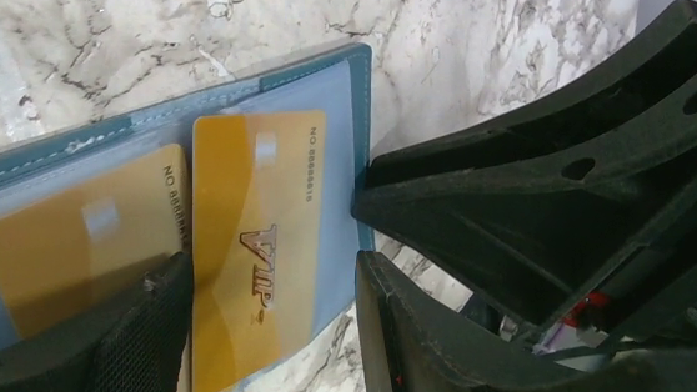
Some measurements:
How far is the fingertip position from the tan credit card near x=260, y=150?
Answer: 1.3 in
